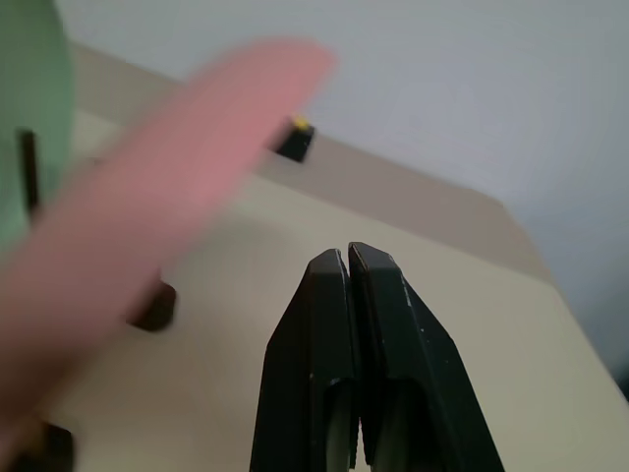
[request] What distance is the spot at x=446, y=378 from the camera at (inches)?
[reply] 2.4in
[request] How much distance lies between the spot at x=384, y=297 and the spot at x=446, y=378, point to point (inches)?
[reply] 0.6in
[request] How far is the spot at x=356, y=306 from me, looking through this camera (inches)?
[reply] 2.9in
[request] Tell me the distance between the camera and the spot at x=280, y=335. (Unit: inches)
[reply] 2.7in
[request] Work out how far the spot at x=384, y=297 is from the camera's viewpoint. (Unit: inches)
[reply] 2.7in
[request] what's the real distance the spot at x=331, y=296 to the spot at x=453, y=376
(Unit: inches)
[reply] 0.9in
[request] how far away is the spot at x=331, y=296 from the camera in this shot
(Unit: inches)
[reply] 2.8in
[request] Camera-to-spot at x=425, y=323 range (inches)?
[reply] 2.7in
